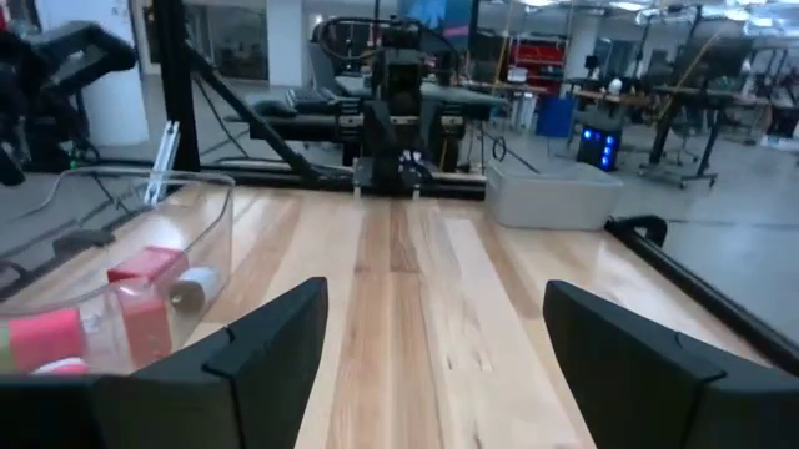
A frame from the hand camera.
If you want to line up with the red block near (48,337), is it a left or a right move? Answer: left
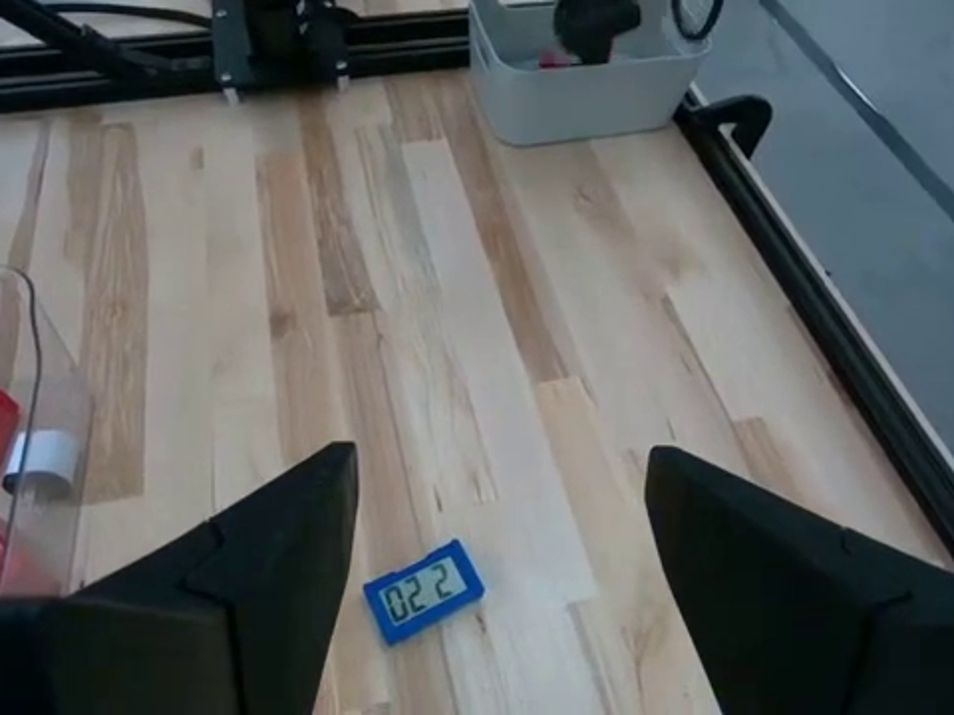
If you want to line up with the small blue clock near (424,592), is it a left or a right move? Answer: left
